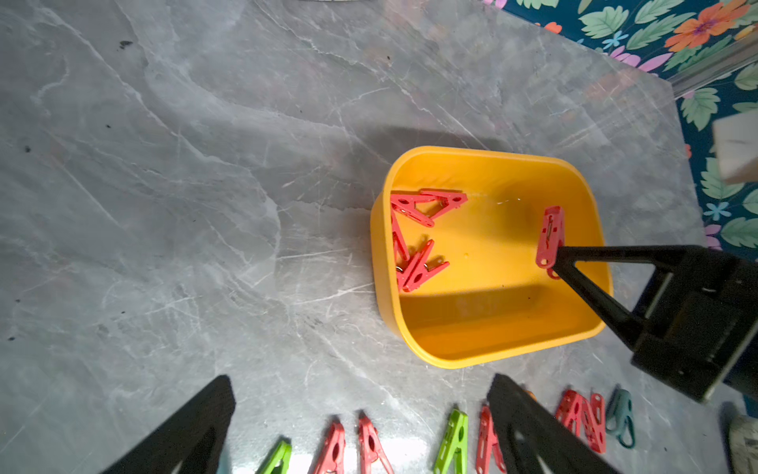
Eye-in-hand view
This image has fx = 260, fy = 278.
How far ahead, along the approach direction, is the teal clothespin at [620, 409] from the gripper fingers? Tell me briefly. Approximately 135 mm.
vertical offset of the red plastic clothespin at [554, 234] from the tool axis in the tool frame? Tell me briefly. Should be 3 mm up.
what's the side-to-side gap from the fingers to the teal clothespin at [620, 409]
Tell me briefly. 306 mm right or so.
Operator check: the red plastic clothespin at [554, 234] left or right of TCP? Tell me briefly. Right!
